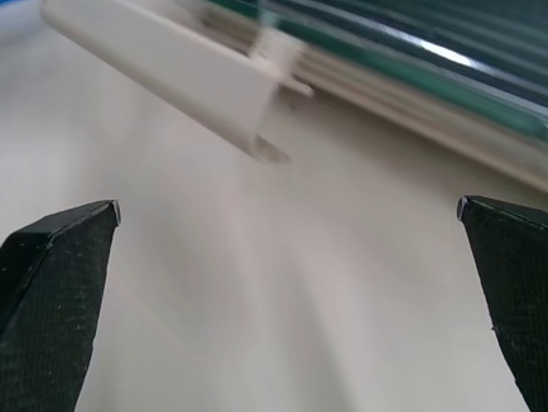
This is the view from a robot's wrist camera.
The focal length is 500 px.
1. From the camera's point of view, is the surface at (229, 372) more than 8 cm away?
Yes.
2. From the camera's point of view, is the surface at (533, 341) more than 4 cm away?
Yes.
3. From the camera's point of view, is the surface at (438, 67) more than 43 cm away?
No.
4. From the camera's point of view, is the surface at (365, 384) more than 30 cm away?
No.
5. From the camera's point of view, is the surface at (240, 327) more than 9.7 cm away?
Yes.
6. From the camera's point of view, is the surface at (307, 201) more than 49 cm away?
No.
